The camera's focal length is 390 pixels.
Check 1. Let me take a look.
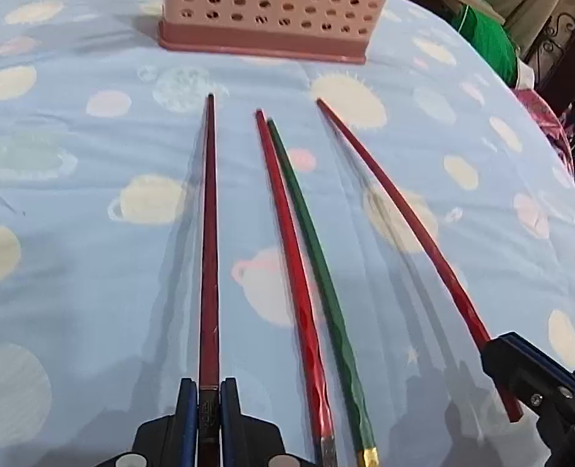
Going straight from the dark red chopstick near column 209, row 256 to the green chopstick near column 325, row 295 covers 2 inches.
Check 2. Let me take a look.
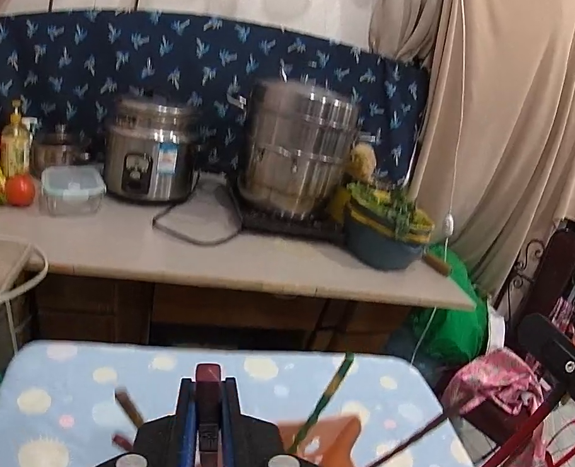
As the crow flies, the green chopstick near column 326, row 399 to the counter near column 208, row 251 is 21 inches.
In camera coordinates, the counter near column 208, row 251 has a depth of 32 inches.
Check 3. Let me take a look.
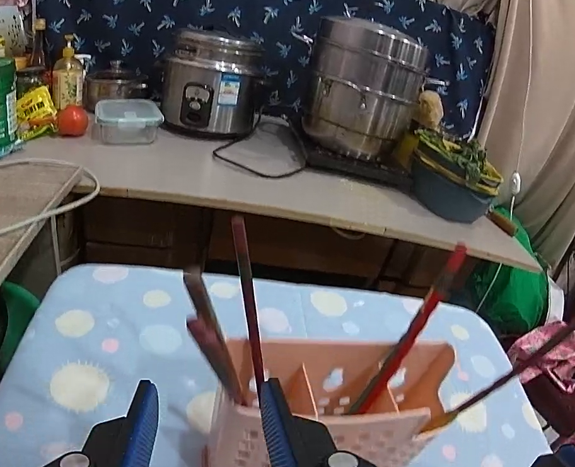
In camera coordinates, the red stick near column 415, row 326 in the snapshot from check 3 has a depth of 11 inches.
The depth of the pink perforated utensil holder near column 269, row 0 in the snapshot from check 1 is 10 inches.
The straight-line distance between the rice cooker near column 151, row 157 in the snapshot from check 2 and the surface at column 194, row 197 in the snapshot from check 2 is 9 inches.
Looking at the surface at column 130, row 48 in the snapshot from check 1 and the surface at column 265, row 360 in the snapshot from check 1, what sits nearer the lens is the surface at column 265, row 360 in the snapshot from check 1.
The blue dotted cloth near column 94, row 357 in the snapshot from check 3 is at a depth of 14 inches.
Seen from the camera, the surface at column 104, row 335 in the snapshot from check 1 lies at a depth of 6 inches.
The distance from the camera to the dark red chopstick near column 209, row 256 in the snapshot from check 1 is 7 inches.
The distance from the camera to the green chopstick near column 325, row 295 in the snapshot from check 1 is 7 inches.
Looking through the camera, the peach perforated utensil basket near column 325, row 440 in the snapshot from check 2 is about 13 inches away.
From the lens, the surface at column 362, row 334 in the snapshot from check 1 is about 7 inches away.
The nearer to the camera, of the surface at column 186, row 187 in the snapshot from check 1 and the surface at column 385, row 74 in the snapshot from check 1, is the surface at column 186, row 187 in the snapshot from check 1.
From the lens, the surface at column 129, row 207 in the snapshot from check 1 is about 7 inches away.
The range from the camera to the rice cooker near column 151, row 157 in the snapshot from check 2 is 35 inches.
